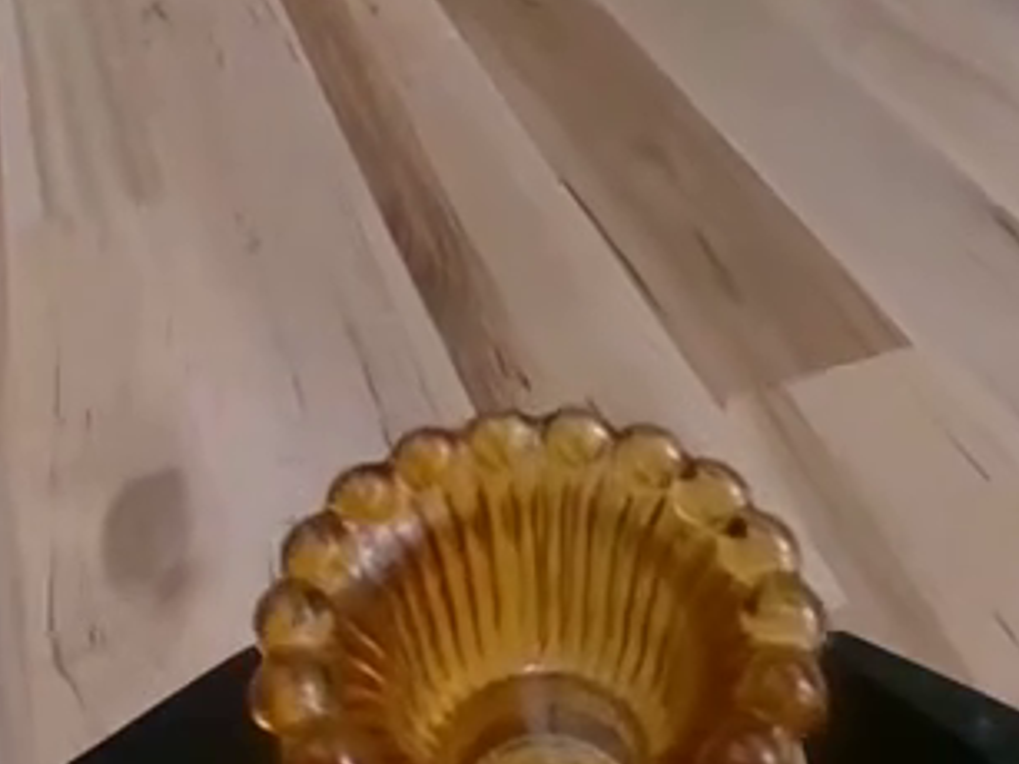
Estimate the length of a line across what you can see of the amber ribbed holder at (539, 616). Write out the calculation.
True span ≈ 3.5 cm
Edges: (283, 747), (794, 747)
Span in the image = 794 − 283 = 511 px
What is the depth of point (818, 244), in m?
0.238
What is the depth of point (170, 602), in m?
0.187
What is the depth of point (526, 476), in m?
0.087
